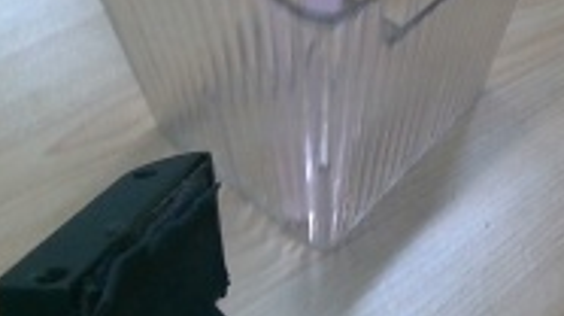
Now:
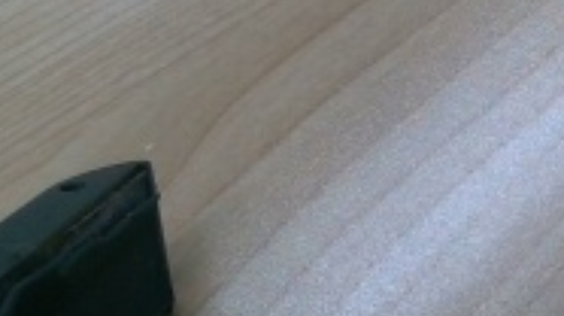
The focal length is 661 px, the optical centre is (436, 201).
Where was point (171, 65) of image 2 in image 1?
out of view
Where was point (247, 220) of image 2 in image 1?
out of view
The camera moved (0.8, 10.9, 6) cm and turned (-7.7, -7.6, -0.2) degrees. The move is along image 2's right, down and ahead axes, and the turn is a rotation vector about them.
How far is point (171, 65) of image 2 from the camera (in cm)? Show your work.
Match in image 1: out of view, so can't triangulate
Estimated depth ≈ 11.5 cm
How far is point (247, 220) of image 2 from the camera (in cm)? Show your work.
Match in image 1: out of view, so can't triangulate
Estimated depth ≈ 10.5 cm
